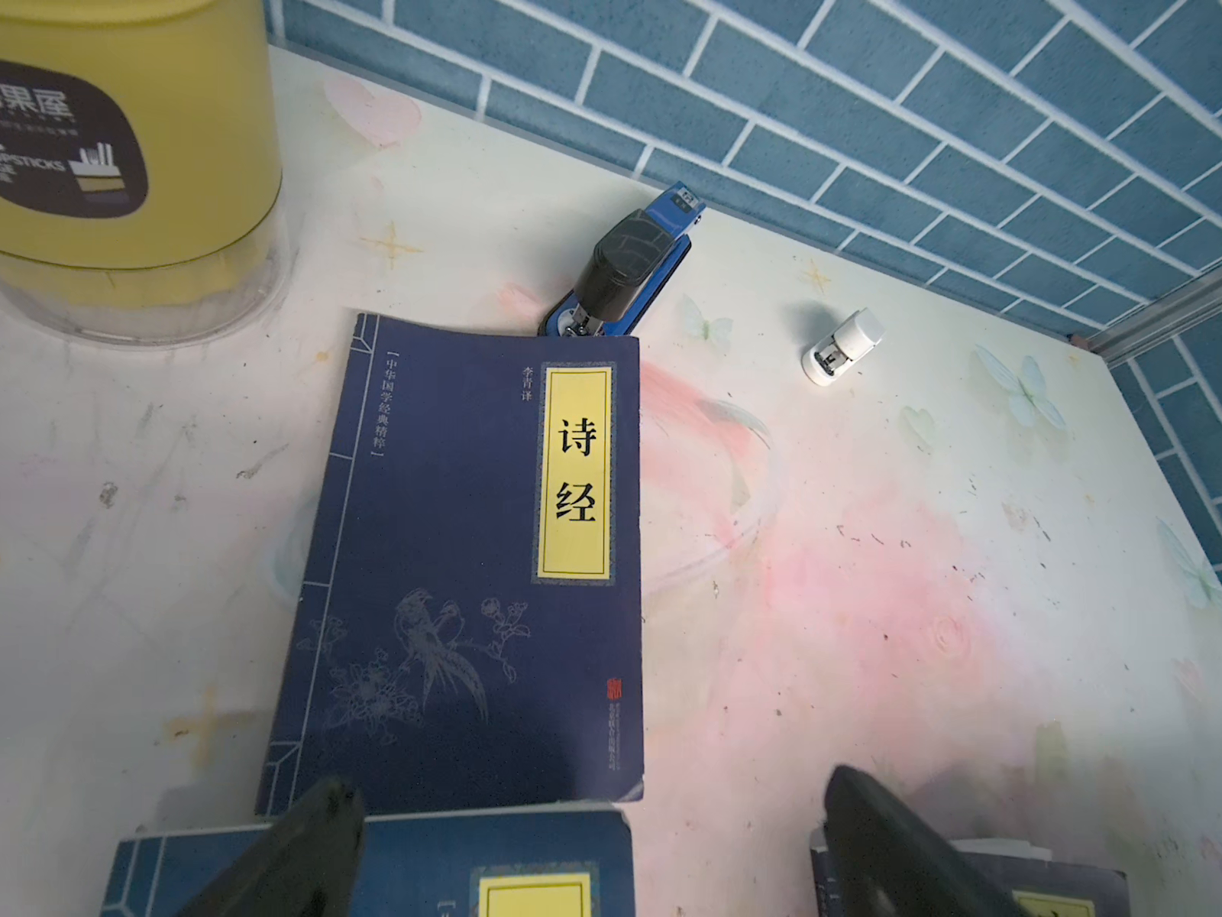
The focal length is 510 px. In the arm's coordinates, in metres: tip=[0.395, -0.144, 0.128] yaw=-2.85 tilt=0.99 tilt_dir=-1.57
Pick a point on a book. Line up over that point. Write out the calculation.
Book: at (458, 692)
Where the gripper would land: (473, 772)
Gap right in the picture ≈ -0.008 m
Gap up in the picture ≈ 0.024 m
Picture right, in the arm's axes = (cos(yaw), sin(yaw)) = (cos(-2.85), sin(-2.85)) = (-0.958, -0.287)
Picture up, in the arm's axes = (-sin(yaw), cos(yaw)) = (0.287, -0.958)
Move = gap right × picture right + gap up × picture up = -0.008 × (-0.958, -0.287) + 0.024 × (0.287, -0.958) = (0.015, -0.021) m
New position = tip + move = (0.395, -0.144) + (0.015, -0.021) = (0.410, -0.165) m
Length of the move = √(0.015² + (-0.021)²) = 0.026 m
Lined up to begin with (within 0.02 m)? 0.026 ≥ 0.02, so no
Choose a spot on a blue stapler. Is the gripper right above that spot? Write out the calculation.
Blue stapler: at (641, 250)
Where the gripper would land: (473, 772)
Gap right in the picture ≈ 0.048 m
Gap up in the picture ≈ 0.209 m
Picture right, in the arm's axes = (cos(yaw), sin(yaw)) = (cos(-2.85), sin(-2.85)) = (-0.958, -0.287)
Picture up, in the arm's axes = (-sin(yaw), cos(yaw)) = (0.287, -0.958)
Move = gap right × picture right + gap up × picture up = 0.048 × (-0.958, -0.287) + 0.209 × (0.287, -0.958) = (0.014, -0.214) m
New position = tip + move = (0.395, -0.144) + (0.014, -0.214) = (0.409, -0.358) m
Length of the move = √(0.014² + (-0.214)²) = 0.214 m
Lined up (within 0.02 m)? 0.214 ≥ 0.02, so no
